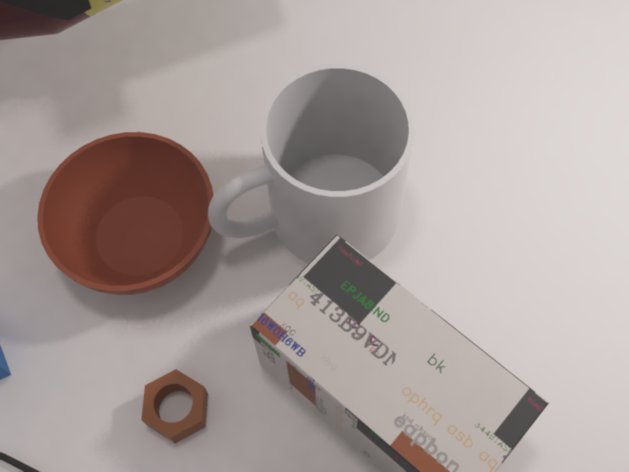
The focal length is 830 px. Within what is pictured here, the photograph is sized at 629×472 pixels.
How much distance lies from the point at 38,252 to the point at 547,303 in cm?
30.2

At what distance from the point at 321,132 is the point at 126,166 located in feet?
0.39

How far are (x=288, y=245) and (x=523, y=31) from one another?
0.22 metres

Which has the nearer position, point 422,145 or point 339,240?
point 339,240

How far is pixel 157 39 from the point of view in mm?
560

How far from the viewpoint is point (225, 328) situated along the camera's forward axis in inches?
18.79

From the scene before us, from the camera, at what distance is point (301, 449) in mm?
449

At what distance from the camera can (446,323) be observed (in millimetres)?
400

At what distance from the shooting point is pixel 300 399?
0.46 metres

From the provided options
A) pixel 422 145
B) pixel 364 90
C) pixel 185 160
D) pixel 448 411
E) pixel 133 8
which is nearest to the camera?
pixel 448 411

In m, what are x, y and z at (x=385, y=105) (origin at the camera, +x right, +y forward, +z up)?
(0.038, 0.445, 0.070)

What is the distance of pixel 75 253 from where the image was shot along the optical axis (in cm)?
48.0

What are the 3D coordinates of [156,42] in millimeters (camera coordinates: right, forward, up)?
(-106, 559, 130)

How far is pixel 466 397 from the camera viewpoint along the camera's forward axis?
38.5 cm

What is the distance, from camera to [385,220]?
1.489 feet

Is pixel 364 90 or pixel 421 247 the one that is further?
pixel 421 247

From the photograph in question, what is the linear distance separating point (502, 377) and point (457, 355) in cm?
2.3
